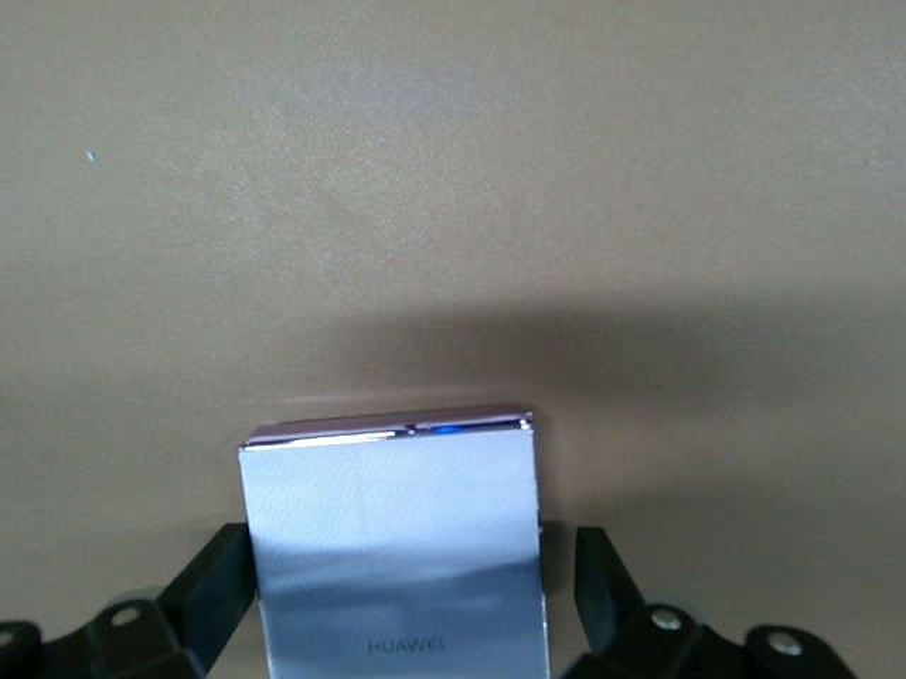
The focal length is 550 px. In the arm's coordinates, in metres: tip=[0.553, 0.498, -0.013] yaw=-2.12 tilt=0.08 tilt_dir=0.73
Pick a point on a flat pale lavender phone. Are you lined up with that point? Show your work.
Flat pale lavender phone: at (392, 543)
Going straight down, the gripper lands at: (420, 540)
Gap right in the image: about -0.003 m
Gap up in the image: about 0.013 m
Image right, in the arm's axes = (cos(yaw), sin(yaw)) = (cos(-2.12), sin(-2.12)) = (-0.522, -0.853)
Image up, in the arm's axes = (-sin(yaw), cos(yaw)) = (0.853, -0.522)
Move = gap right * image right + gap up * image up = -0.003 * (-0.522, -0.853) + 0.013 * (0.853, -0.522) = (0.013, -0.004) m
Goal = tip + move = (0.553, 0.498) + (0.013, -0.004) = (0.566, 0.494) m
Distance to move = sqrt(0.013^2 + (-0.004)^2) = 0.014 m
Lined up (within 0.02 m)? 0.014 < 0.02, so yes
